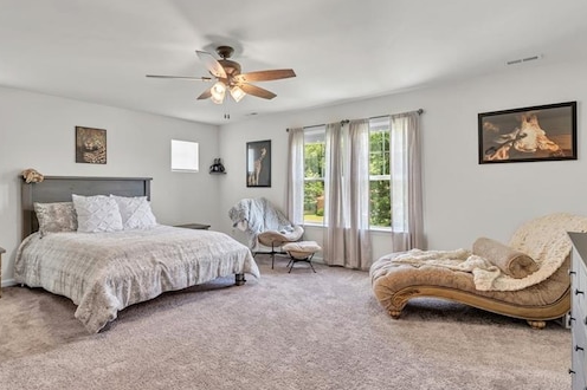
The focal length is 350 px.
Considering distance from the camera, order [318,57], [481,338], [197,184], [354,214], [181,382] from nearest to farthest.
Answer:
[181,382], [481,338], [318,57], [354,214], [197,184]

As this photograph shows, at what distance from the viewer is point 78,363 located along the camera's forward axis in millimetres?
2304

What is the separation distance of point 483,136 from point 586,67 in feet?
3.52

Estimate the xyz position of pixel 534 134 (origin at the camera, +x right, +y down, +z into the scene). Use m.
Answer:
(2.59, -0.66, 3.99)

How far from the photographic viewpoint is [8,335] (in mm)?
2706

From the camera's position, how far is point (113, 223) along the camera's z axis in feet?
14.2

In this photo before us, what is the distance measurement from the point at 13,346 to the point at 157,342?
3.50 ft

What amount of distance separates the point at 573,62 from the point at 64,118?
19.9 ft

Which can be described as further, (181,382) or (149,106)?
(149,106)

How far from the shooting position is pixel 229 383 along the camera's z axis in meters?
2.13

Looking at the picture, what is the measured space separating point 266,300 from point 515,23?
3.28m

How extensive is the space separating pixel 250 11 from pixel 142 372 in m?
2.56

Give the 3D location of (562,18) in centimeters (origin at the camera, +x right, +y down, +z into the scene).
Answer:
(201, -133, 277)

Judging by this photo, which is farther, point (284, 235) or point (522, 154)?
point (284, 235)

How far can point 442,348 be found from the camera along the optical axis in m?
2.69

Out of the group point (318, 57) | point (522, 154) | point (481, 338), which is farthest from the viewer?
point (522, 154)

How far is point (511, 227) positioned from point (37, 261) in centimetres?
534

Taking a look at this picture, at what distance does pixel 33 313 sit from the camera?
319cm

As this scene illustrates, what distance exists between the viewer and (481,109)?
429 cm

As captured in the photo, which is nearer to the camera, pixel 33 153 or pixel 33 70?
pixel 33 70

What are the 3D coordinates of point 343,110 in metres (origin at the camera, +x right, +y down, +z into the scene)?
(0.75, -1.29, 5.38)

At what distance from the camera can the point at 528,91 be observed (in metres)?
4.00

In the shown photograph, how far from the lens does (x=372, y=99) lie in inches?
201
